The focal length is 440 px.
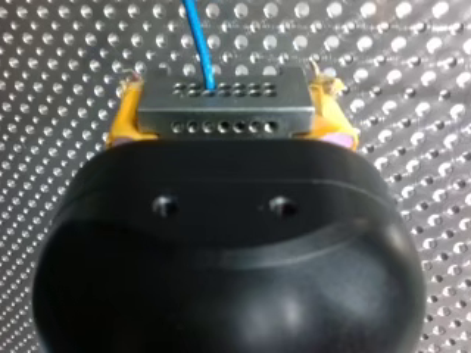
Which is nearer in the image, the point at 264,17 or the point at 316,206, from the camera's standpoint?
the point at 316,206

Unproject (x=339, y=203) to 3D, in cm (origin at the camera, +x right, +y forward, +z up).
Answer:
(1.8, 7.8, -0.5)

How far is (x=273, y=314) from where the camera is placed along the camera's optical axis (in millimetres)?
66

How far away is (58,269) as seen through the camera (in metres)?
0.074

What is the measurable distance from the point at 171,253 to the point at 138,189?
0.017 metres

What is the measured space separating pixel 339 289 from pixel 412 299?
1.7 centimetres

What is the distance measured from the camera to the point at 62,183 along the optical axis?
41.2 cm

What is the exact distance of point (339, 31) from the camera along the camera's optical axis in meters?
0.286

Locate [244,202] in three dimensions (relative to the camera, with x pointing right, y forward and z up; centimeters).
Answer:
(0.2, 7.7, -0.5)

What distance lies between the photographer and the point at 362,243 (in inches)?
2.90

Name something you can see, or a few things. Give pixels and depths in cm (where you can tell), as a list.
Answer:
- grey connector [226,112]: 11.8 cm
- blue cable [197,36]

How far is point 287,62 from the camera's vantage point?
0.303 metres

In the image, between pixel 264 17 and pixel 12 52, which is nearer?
pixel 264 17

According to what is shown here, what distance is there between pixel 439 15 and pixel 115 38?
0.221 metres

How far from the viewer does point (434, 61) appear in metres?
0.278

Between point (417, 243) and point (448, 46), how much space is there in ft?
0.465

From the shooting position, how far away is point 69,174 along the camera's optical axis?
40.5cm

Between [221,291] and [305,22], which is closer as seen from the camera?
[221,291]
